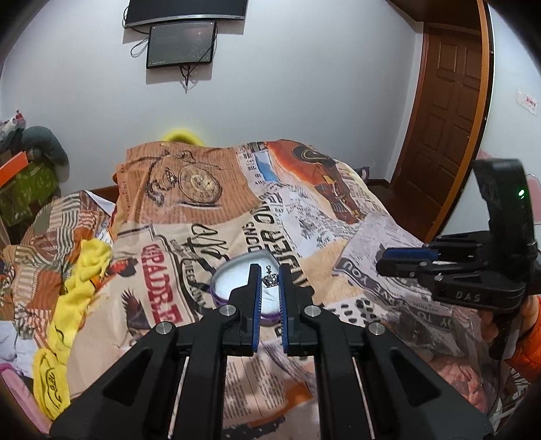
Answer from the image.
(1) Which has the lower depth value, point (102, 238) or point (410, 164)?
Solution: point (102, 238)
(2) Which has the lower depth value, point (396, 179) or point (346, 135)?
Solution: point (346, 135)
(3) Which has the lower depth value, point (286, 246) or point (216, 200)?
Solution: point (286, 246)
(4) What's the distance to point (157, 278) from the camera position?
Solution: roughly 25.0 centimeters
(5) Give me the direct distance from point (346, 135) to point (410, 164).
Solution: roughly 78.2 centimeters
